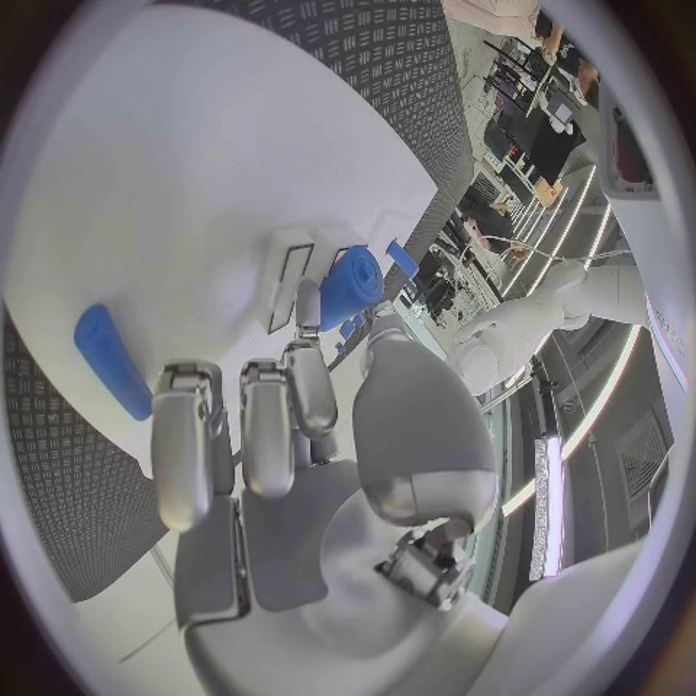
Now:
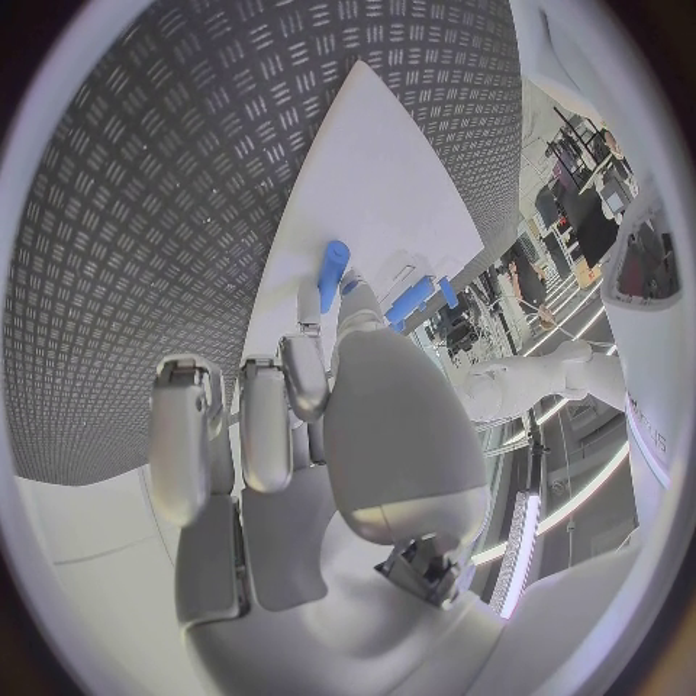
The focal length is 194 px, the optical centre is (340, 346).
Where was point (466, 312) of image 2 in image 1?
[439, 271]
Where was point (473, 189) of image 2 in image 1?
[381, 81]
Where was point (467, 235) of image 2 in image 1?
[406, 171]
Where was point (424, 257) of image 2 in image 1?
[338, 223]
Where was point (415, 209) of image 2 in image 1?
[248, 142]
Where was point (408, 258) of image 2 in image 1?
[294, 236]
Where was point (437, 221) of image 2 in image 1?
[326, 151]
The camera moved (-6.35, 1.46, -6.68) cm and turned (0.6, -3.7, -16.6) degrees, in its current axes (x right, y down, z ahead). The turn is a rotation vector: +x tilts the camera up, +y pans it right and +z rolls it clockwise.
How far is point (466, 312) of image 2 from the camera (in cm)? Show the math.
In image 1: (439, 271)
Lens distortion: too large to triangulate
Depth ~ 169.0 cm
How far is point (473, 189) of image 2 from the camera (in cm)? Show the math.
In image 1: (381, 81)
Lens distortion: too large to triangulate
Depth ~ 12.8 cm
